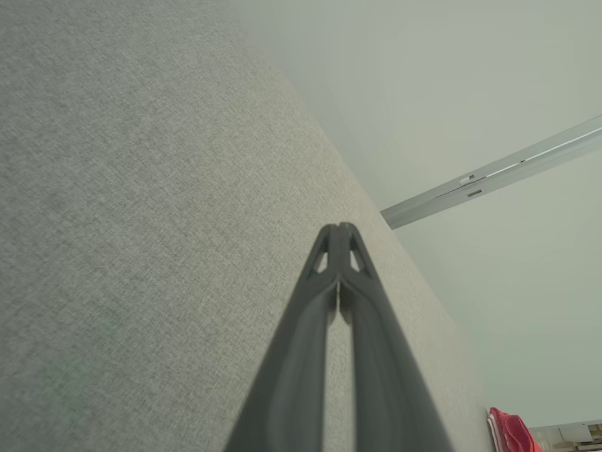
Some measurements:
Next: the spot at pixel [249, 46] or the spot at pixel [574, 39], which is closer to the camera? the spot at pixel [249, 46]
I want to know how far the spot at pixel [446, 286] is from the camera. 92.6 cm
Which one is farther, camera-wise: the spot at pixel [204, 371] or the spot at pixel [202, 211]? the spot at pixel [202, 211]
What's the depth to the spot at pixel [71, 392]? 12.8 cm
